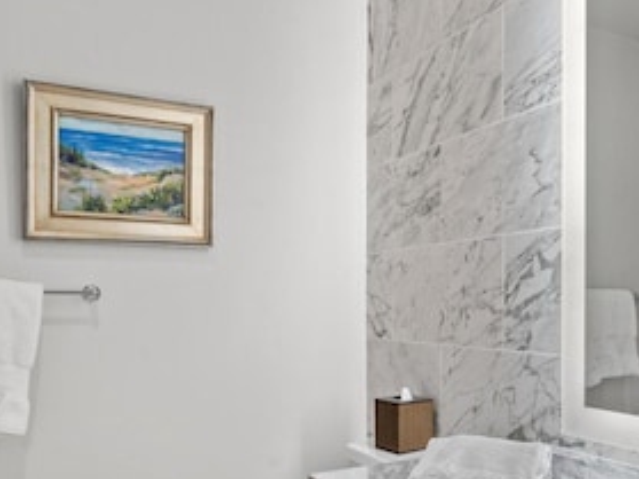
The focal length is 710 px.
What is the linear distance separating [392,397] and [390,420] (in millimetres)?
161

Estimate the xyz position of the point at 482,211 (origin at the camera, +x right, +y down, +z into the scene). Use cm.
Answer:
(44, -7, 189)

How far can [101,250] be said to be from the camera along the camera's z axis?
7.34 feet

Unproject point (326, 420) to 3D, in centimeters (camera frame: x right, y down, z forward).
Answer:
(3, 63, 246)

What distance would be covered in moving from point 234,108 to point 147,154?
33 cm

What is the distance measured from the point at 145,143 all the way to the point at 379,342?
3.15 feet

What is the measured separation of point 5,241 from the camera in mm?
2147

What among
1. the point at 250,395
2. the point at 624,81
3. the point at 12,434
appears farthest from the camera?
the point at 250,395

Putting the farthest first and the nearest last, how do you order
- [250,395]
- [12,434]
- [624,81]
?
[250,395] → [12,434] → [624,81]

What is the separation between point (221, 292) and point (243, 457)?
545 mm

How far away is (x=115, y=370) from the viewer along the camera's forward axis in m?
2.22

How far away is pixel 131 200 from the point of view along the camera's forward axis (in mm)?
2266

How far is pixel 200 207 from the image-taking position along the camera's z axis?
7.67ft

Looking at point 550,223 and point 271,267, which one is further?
point 271,267

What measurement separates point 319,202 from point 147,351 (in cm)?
75

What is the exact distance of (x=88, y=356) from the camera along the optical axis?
7.19 feet

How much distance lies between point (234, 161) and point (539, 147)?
108 cm

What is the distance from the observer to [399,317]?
90.1 inches

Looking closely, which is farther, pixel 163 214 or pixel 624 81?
pixel 163 214

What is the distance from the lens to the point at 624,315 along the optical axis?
148 cm

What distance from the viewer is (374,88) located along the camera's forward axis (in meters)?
2.55

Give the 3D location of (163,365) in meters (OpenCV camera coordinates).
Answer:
(-0.47, 0.40, 2.27)

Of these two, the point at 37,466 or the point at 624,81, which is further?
the point at 37,466
